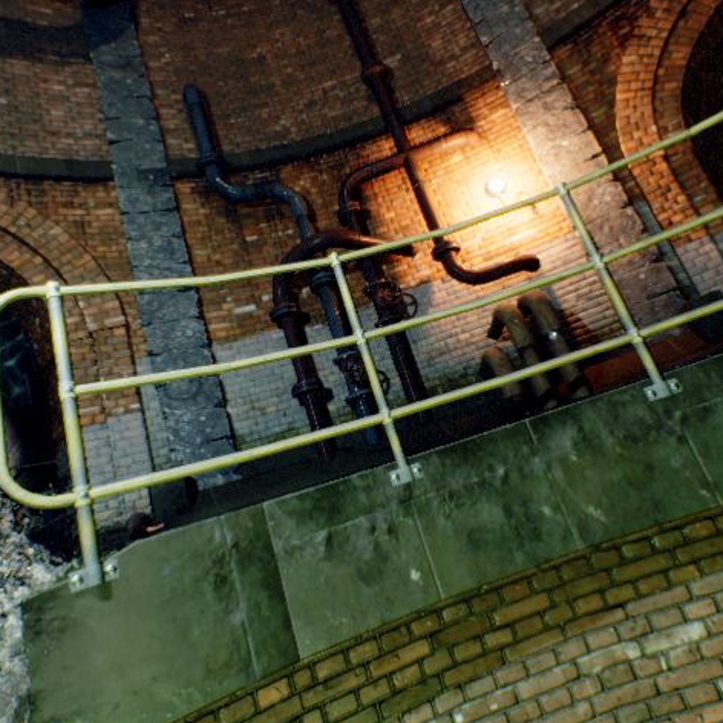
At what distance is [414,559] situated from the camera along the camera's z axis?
2441 millimetres

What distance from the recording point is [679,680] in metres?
2.61

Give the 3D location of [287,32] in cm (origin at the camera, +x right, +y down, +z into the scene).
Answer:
(-121, -535, 777)

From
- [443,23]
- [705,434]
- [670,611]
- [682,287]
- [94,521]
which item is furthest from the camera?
[443,23]

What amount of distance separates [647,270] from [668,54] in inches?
107

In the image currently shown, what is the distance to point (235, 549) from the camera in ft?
7.39

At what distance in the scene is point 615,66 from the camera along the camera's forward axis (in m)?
6.14

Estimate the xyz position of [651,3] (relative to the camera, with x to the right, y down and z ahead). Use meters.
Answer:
(3.54, -4.37, 5.80)

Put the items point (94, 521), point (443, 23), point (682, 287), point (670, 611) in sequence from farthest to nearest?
point (443, 23), point (682, 287), point (670, 611), point (94, 521)

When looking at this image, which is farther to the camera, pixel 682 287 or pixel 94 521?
pixel 682 287

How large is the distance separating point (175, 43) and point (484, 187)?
536cm

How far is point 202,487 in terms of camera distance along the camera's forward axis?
17.5ft

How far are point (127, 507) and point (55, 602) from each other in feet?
11.4

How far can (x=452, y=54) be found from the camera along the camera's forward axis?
7.14 metres

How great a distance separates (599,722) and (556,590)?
635 mm

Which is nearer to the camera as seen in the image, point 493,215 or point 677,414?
point 677,414

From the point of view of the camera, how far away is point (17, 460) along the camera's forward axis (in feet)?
34.3

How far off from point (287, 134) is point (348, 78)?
1347 millimetres

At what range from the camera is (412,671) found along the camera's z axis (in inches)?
102

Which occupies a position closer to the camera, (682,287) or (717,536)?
(717,536)

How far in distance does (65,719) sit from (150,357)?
4.32 meters

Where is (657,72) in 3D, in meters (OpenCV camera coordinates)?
(3.64, -3.56, 5.88)

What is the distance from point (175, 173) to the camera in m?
6.65
